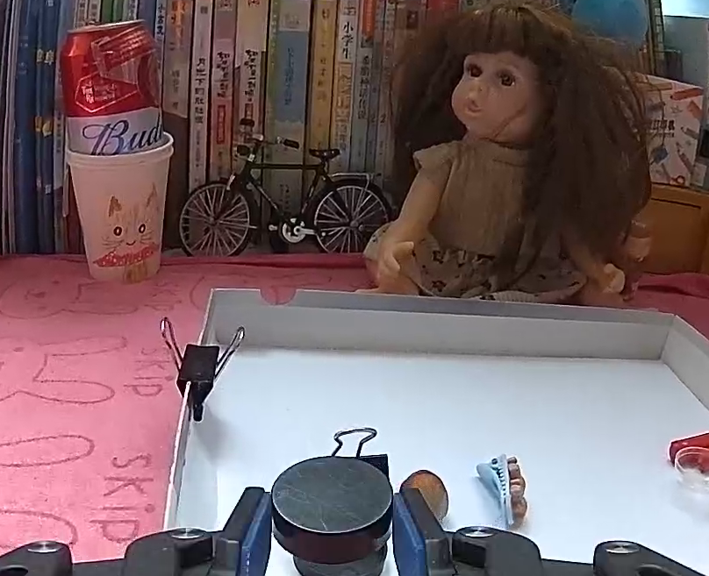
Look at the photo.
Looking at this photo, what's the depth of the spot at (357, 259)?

about 51.3 centimeters

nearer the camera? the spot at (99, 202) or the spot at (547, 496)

the spot at (547, 496)

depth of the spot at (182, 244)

about 51.3 centimeters

